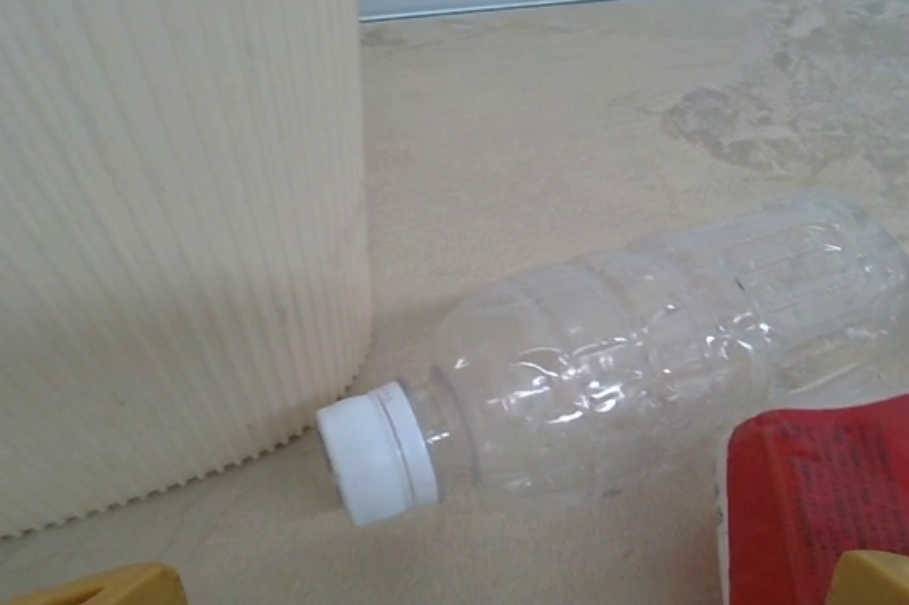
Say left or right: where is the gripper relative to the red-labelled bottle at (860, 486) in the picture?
left
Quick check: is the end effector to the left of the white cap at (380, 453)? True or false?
False
